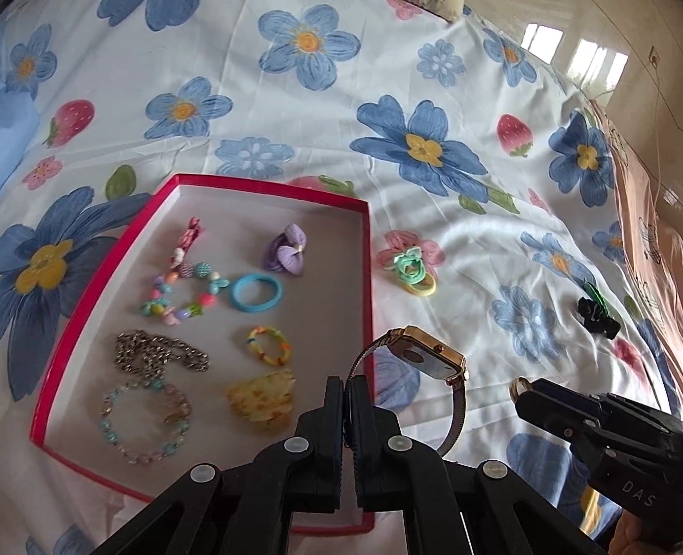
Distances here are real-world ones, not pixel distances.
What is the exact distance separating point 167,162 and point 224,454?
374mm

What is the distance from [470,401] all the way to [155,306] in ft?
0.828

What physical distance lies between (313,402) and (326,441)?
113mm

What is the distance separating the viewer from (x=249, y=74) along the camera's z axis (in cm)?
40.6

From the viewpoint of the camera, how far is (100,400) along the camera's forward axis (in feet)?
0.464

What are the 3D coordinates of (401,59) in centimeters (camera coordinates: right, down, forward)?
(11.1, -42.2, 46.7)

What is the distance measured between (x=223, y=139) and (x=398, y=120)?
324mm

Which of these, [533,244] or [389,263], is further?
[533,244]

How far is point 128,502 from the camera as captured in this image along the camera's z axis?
4.24 inches

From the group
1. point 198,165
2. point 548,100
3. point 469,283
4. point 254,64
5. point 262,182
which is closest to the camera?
point 262,182

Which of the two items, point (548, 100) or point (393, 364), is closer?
point (393, 364)

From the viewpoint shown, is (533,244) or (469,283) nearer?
(469,283)

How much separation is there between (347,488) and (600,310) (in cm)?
43.5

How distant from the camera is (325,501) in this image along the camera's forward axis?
0.059m

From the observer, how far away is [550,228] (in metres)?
0.524

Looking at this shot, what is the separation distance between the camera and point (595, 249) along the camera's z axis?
1.891 ft

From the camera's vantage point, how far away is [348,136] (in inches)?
19.15

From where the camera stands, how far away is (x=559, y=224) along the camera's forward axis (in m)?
0.568

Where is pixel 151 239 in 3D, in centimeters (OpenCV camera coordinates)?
(-17.9, -4.0, 24.6)

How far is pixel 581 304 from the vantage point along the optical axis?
33.3 cm

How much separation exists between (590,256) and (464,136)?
1.419 ft

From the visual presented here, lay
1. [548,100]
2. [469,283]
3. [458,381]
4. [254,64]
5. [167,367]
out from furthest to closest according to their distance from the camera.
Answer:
[548,100]
[254,64]
[469,283]
[167,367]
[458,381]

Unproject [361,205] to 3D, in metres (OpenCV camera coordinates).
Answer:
(0.021, -0.074, 0.308)
